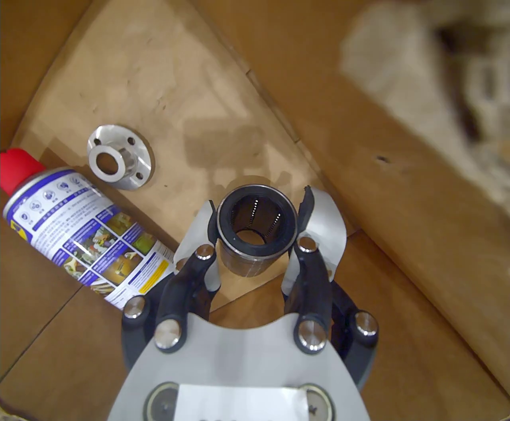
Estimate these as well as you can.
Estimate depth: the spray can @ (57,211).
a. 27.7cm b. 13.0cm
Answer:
b
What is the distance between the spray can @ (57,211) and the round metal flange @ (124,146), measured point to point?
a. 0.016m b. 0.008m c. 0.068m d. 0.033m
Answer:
c
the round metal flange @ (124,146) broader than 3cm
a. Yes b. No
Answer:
a
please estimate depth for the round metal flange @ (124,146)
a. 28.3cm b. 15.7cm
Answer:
b
